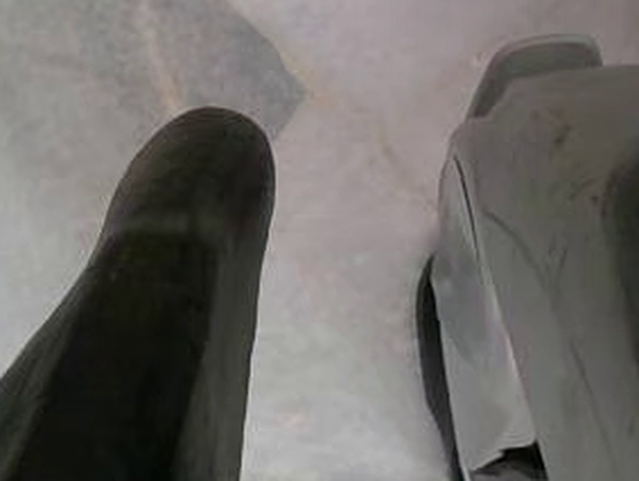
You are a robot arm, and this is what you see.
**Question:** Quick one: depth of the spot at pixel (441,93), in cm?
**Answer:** 55.6 cm

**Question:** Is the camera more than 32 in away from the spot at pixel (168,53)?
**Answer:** No

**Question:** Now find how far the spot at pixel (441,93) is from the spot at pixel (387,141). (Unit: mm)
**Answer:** 44 mm

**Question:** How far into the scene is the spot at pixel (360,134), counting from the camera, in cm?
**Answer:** 56.2 cm

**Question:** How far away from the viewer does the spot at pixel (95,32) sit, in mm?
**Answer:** 571 mm

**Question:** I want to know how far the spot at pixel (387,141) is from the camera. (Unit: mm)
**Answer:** 561 mm

